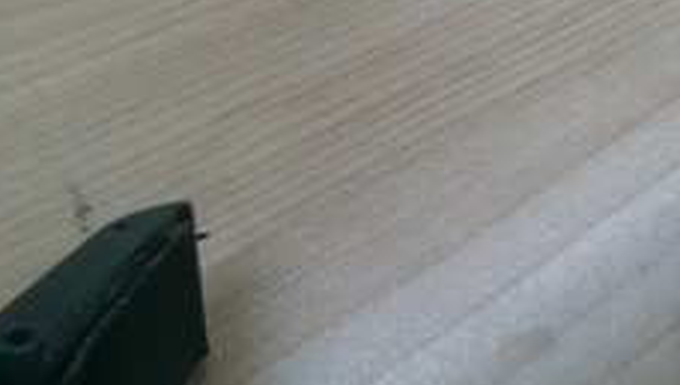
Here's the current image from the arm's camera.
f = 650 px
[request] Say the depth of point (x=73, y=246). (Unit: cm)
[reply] 11
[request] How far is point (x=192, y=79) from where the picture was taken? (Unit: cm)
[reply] 13
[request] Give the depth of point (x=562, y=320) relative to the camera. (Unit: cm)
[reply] 10
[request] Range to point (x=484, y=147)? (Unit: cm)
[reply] 11
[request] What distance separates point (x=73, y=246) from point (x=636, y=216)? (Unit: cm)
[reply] 10
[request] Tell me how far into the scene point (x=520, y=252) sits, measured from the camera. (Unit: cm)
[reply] 10
